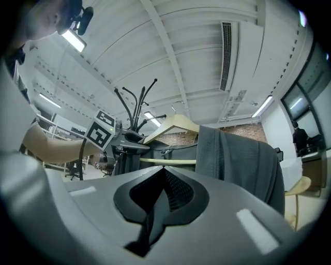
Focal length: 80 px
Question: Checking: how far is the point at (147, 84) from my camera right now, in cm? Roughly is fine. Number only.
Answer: 175

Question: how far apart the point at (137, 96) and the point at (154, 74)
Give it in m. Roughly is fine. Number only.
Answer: 0.89

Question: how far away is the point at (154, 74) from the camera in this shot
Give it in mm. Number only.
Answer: 1505

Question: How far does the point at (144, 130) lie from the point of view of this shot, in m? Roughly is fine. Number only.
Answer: 4.31

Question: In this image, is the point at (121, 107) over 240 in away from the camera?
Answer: no

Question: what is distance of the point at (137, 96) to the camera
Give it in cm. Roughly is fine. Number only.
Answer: 213

